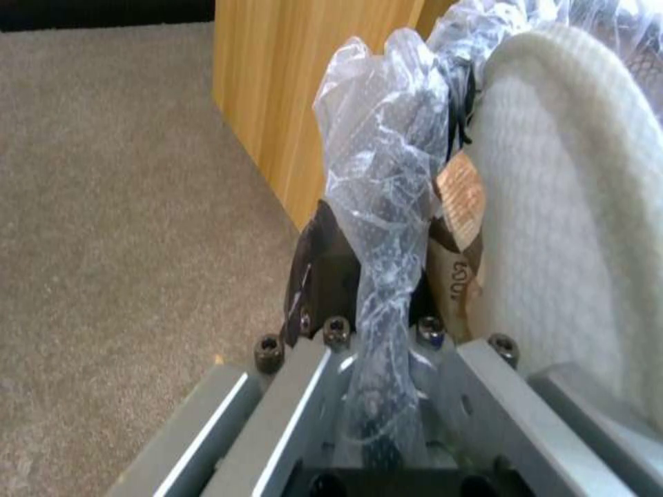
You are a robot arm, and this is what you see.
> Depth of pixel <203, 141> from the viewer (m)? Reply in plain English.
About 0.645 m from the camera.
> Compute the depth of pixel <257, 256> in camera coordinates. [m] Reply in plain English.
Approximately 0.546 m.
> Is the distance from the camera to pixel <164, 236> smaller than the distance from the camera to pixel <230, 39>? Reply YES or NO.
YES
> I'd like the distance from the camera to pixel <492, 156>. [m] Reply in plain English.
It's 0.119 m away.
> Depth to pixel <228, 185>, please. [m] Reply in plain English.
It's roughly 0.604 m from the lens.
